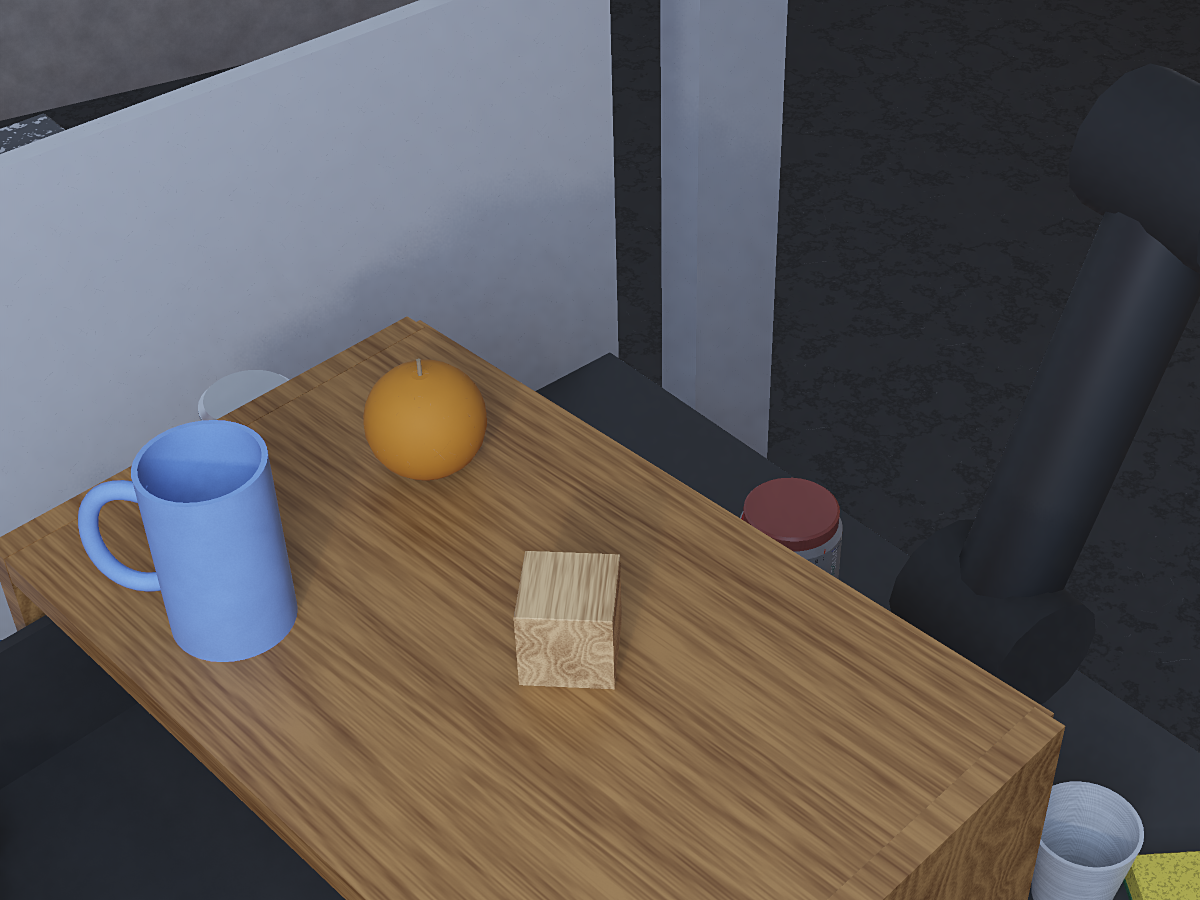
whats closer to the camera the mug at column 205, row 542 or the spot at column 830, row 522
The mug at column 205, row 542.

The block at column 568, row 619 and the cup at column 1085, row 840: distance?
0.62 m.

Depth estimate for the block at column 568, row 619, please.
0.84 m.

What's the depth of the cup at column 1085, row 840 in this frame?
1.28 m.

Which is closer: the spot at column 821, row 431, the spot at column 591, row 344?
The spot at column 591, row 344.

The spot at column 830, row 522 is how far from the mug at column 205, row 542?
0.67 m.

